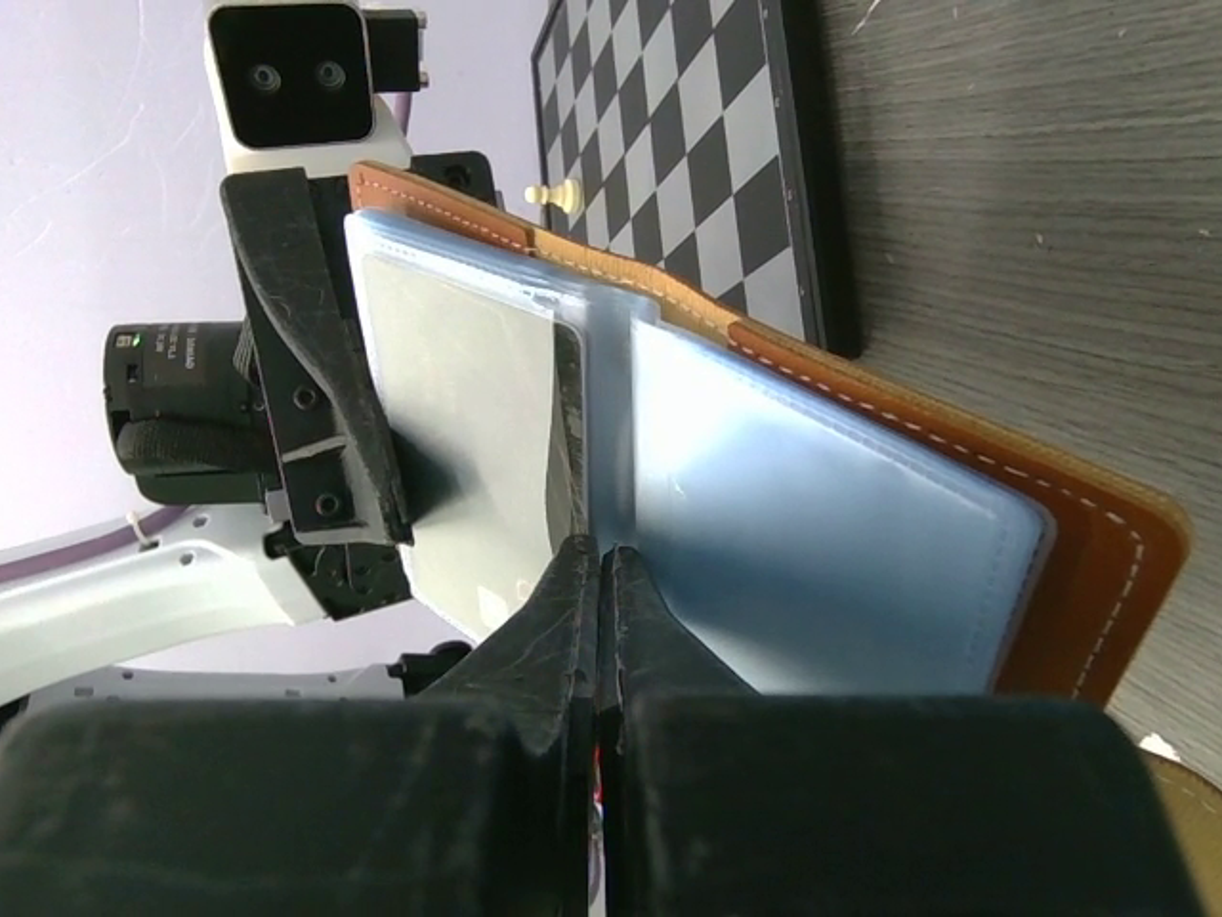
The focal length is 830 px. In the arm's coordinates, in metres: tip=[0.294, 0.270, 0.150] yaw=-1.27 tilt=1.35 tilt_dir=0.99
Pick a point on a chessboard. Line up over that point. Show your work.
Chessboard: at (684, 125)
Spot straight below the gripper: (1145, 529)
Gap right in the image ≈ -0.200 m
Gap up in the image ≈ 0.162 m
Image right, in the arm's axes = (cos(yaw), sin(yaw)) = (cos(-1.27), sin(-1.27)) = (0.296, -0.955)
Image up, in the arm's axes = (-sin(yaw), cos(yaw)) = (0.955, 0.296)
Move = gap right × image right + gap up × image up = -0.200 × (0.296, -0.955) + 0.162 × (0.955, 0.296) = (0.096, 0.239) m
Target = tip + move = (0.294, 0.270) + (0.096, 0.239) = (0.390, 0.509) m
Distance to move = √(0.096² + 0.239²) = 0.258 m
Lined up before the move (within 0.02 m)? 0.258 ≥ 0.02, so no
